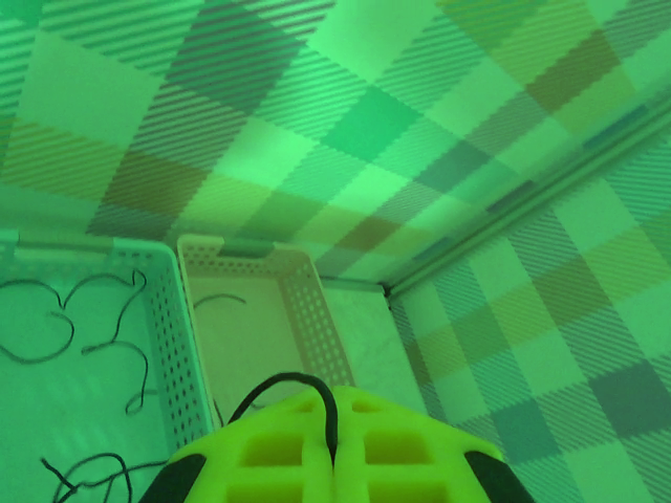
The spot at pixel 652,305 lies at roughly 58.1 centimeters from the camera.
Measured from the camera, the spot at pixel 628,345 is 59.5 centimeters away.
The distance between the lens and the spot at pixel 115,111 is 35.6 centimeters.
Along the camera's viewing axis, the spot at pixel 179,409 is 42.2 centimeters out.
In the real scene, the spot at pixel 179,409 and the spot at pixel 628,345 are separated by 61.7 centimeters, point to point.
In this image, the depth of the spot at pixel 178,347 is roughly 43.2 centimeters.
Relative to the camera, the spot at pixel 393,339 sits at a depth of 78.6 centimeters.
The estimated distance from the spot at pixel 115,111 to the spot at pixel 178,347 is 23.7 centimeters.
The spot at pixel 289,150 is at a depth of 45.9 centimeters.
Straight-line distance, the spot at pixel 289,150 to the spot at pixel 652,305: 55.3 centimeters.
